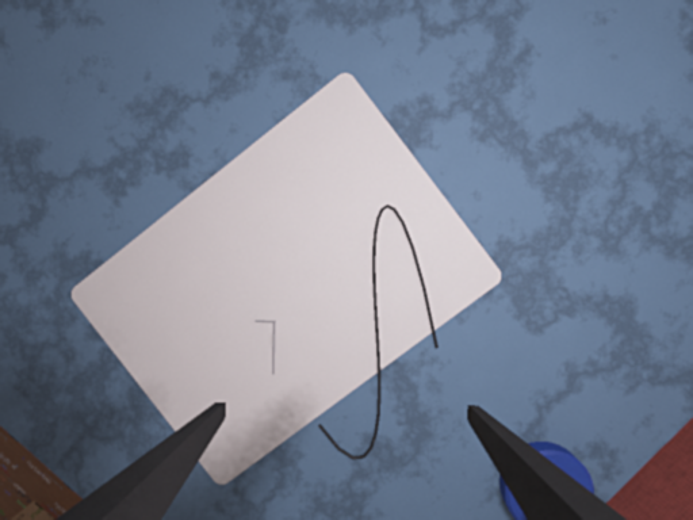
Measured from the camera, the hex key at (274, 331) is 16 inches away.
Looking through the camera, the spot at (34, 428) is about 16 inches away.
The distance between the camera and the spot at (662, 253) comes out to 15 inches.
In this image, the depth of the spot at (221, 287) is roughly 16 inches.
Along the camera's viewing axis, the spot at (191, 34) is 15 inches out.
